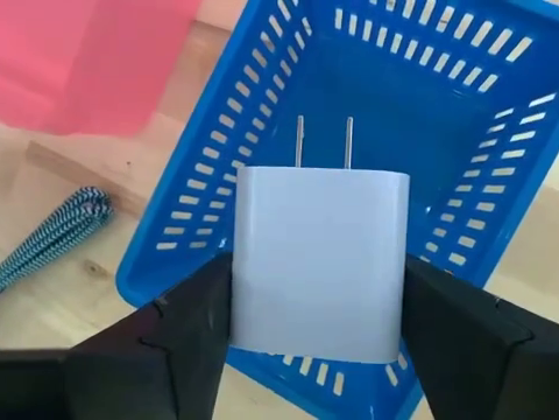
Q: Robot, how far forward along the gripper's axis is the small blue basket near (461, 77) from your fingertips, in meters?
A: about 0.08 meters
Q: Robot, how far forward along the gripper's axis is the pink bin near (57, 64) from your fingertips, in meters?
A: about 0.13 meters
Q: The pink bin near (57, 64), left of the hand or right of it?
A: left
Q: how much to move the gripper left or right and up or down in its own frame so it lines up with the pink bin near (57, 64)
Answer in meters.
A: 0.14 meters left, 0.06 meters up
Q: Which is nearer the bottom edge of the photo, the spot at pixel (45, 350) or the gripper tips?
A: the spot at pixel (45, 350)
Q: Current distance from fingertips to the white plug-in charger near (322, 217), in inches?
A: about 1 inch
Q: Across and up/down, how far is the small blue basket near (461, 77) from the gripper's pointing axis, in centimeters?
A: 7 centimeters right, 5 centimeters up
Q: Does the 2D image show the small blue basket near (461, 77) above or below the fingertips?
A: above
